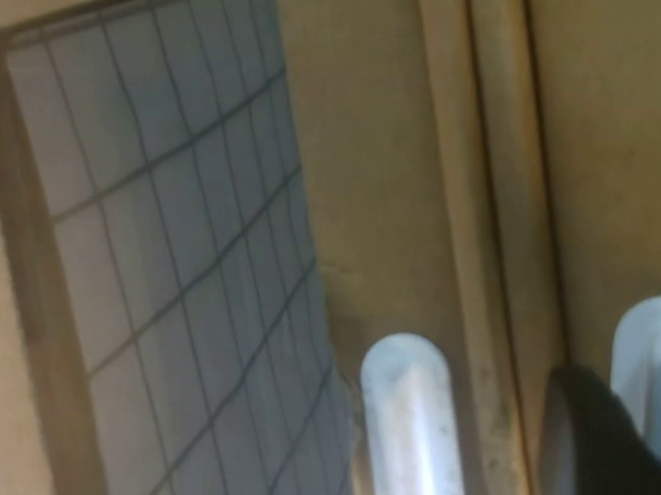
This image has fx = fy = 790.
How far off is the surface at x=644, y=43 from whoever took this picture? Approximately 116 millimetres.
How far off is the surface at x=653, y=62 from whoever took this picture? Approximately 116 millimetres.
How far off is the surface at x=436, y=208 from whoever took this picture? Approximately 132 millimetres.
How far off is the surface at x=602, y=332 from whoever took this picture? Approximately 124 millimetres.
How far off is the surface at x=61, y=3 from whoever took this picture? Approximately 171 millimetres.
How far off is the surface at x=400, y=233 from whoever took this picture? Approximately 137 millimetres.
